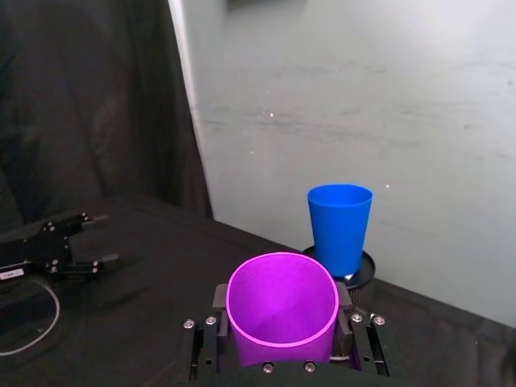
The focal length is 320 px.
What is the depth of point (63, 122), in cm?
78.6
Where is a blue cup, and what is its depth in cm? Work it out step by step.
Position in the image: (339, 207)
Endpoints: (311, 224), (364, 234)
Size in the image = sqrt((364 - 311)**2 + (234 - 224)**2) = 54 px
Actual size ~ 5.1 cm
Distance = focal length * actual size / size in the image = 320 * 5.1 / 54 = 30.2 cm
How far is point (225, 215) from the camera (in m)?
1.150
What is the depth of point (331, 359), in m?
0.293
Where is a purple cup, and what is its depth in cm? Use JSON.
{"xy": [282, 297], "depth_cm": 17.2}
